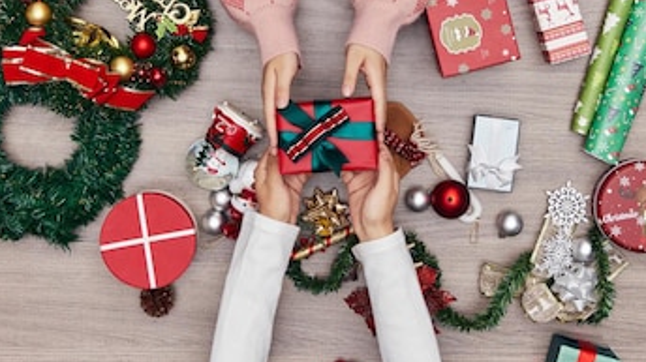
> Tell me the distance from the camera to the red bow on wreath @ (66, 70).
Looks like 1.43 m.
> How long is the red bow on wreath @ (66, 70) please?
Looks like 0.24 m.
